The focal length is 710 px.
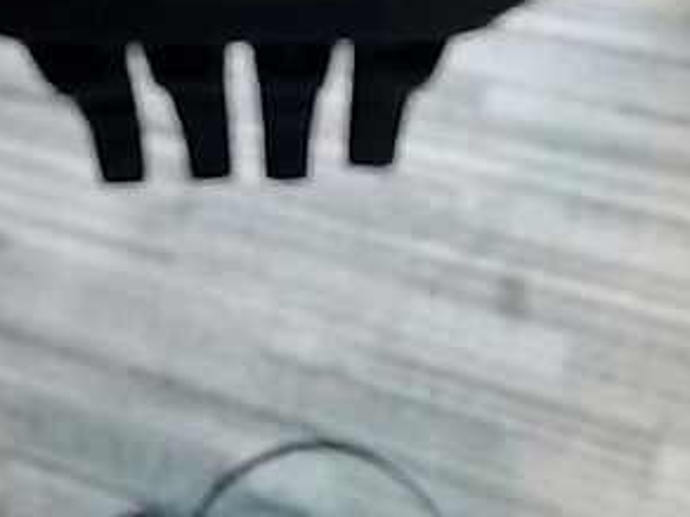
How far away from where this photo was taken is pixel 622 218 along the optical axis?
591 millimetres

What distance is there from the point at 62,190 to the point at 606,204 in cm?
46.4

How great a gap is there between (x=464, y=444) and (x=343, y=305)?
13.5 centimetres

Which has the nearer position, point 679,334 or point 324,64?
point 324,64

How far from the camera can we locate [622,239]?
1.922ft

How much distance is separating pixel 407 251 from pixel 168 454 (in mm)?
246

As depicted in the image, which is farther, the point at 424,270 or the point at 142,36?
the point at 424,270

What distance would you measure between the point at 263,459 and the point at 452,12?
524 millimetres

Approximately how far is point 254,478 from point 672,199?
39.3cm

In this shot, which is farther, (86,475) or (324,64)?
(86,475)

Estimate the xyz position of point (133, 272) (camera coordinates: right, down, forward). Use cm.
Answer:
(-18.1, 1.2, 59.4)

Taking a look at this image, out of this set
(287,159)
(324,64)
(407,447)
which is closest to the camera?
(324,64)

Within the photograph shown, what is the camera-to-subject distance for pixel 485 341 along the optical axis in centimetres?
57.0

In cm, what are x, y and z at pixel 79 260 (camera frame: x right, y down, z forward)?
(-23.1, 0.2, 59.9)

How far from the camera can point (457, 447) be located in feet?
1.806

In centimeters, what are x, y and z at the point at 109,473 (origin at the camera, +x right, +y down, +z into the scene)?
(-18.3, 16.5, 55.4)

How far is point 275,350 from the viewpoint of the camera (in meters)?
0.574

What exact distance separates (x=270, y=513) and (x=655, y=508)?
269 millimetres

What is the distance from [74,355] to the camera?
22.74 inches

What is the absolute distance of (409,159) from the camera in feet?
2.010

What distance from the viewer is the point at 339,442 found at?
55.5 cm

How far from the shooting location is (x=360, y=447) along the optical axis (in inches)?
21.77

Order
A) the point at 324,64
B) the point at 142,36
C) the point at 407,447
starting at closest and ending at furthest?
the point at 142,36
the point at 324,64
the point at 407,447
